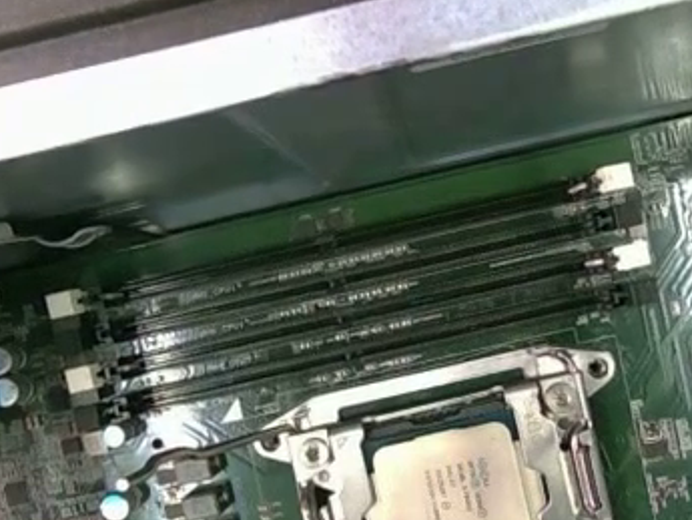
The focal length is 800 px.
Question: Is the camera more than 30 centimetres away from point <428, 326>?
Answer: no

Question: Compute the depth of the cpu cover at <574, 448> in camera coordinates.
Answer: 20.9 centimetres

Question: Range to point <524, 294>?
Answer: 21.5 centimetres

Question: Point <177, 213> is how far from the camera?
Answer: 21.1 centimetres

